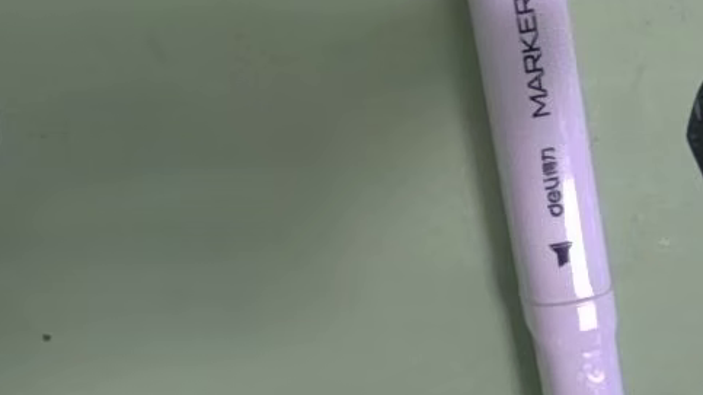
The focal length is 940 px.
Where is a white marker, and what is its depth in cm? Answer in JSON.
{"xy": [529, 47], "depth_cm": 15.8}
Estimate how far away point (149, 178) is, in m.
0.18
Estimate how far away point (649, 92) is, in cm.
17.5
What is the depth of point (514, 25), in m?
0.16
